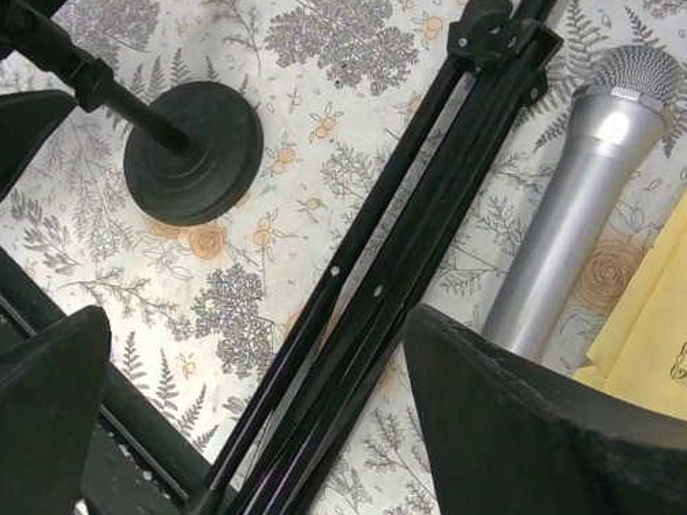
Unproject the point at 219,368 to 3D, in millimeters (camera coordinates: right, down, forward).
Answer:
(-85, 75, 393)

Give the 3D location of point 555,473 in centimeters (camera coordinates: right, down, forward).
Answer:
(2.6, 2.7, 7.9)

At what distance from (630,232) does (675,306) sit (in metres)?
0.04

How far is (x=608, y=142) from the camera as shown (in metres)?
0.32

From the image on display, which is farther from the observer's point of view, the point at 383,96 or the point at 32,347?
the point at 383,96

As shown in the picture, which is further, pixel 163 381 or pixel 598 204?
pixel 163 381

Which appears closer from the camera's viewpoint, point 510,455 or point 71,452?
point 510,455

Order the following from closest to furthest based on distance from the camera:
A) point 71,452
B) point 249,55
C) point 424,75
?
point 71,452, point 424,75, point 249,55

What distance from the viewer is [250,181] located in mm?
414

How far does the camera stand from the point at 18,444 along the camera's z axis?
0.09 meters

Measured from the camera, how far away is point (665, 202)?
0.34m

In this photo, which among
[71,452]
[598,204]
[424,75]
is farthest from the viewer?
[424,75]

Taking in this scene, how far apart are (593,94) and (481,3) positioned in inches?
2.94

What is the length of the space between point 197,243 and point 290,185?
3.15 inches

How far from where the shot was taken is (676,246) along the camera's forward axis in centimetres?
33.4

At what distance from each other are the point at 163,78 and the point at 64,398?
0.40 metres

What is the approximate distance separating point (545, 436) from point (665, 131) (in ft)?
0.97

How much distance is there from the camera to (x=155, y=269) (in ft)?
1.39

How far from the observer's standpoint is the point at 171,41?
46.6 centimetres

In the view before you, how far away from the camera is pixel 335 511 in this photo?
0.35 m

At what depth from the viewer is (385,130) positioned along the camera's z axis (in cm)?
39.7

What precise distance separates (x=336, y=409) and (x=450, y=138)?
15.7 cm

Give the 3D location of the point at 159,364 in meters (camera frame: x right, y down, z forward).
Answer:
(-0.131, 0.075, 0.405)
